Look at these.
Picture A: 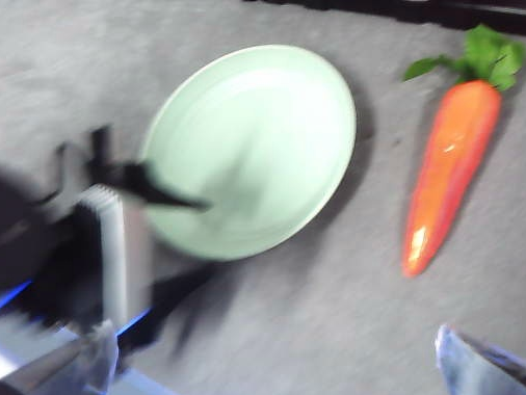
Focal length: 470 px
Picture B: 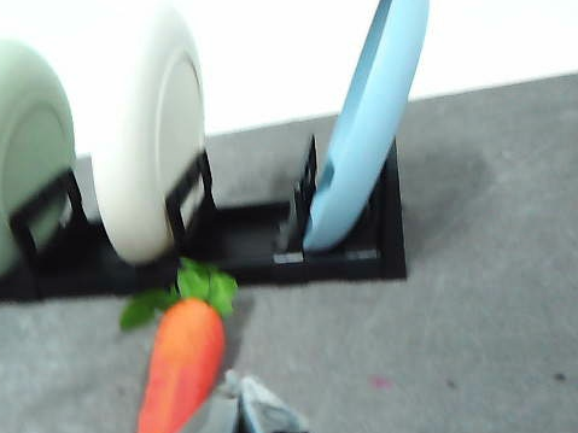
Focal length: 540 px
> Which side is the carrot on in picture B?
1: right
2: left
2
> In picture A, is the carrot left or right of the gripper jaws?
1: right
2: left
1
